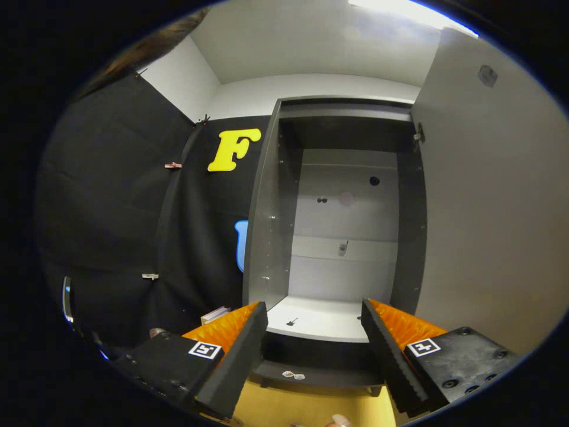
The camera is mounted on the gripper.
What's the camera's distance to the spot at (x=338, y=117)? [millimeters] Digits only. 409
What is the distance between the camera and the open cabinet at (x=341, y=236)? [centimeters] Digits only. 57.2
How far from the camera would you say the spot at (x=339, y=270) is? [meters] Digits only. 0.550
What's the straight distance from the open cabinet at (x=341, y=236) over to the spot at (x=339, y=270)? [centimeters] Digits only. 12.2
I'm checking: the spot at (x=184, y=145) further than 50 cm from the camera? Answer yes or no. yes
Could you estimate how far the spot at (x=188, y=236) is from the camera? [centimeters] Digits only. 87.0
